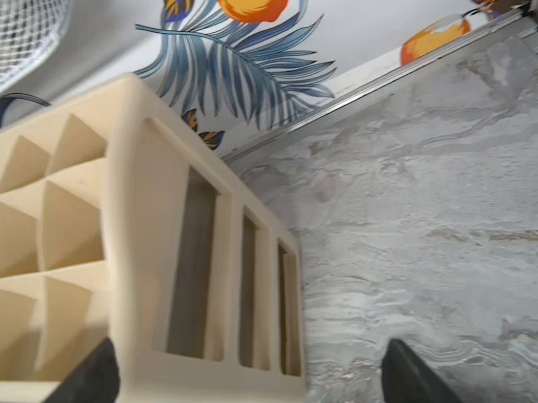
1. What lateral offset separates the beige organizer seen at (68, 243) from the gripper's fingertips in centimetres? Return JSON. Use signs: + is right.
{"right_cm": -11.2}
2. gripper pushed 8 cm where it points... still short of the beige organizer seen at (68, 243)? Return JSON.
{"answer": true}
